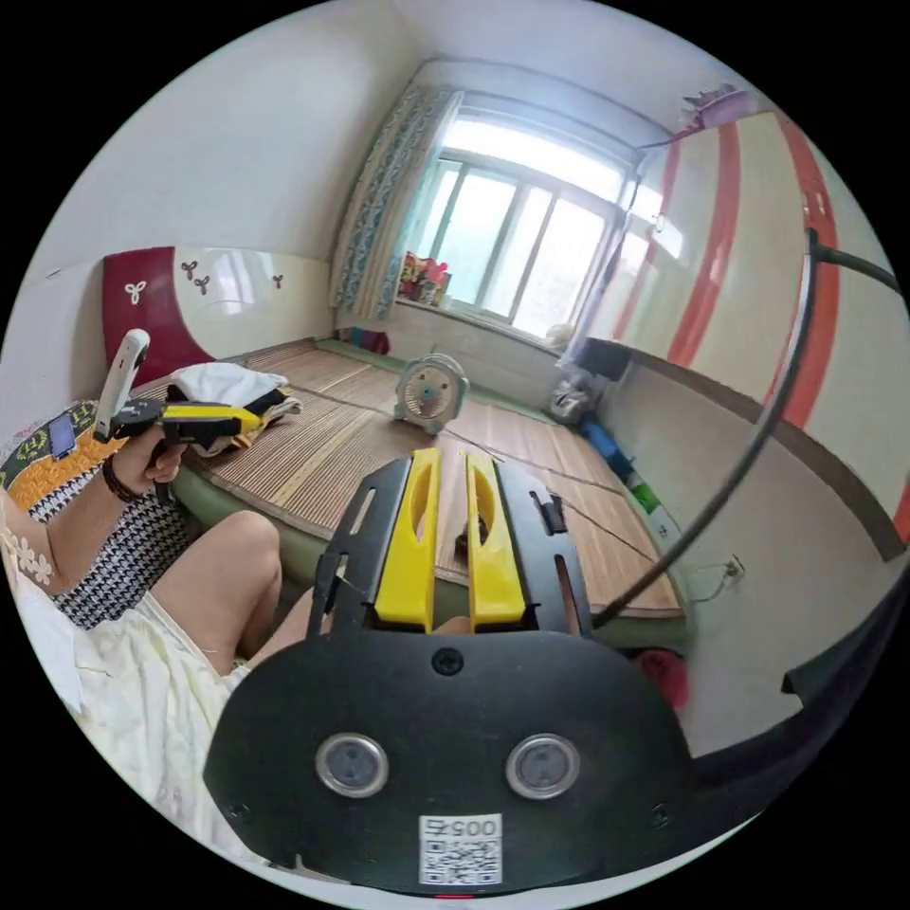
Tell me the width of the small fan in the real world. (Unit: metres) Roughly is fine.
about 0.3 meters
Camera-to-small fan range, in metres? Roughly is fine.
about 1.2 meters
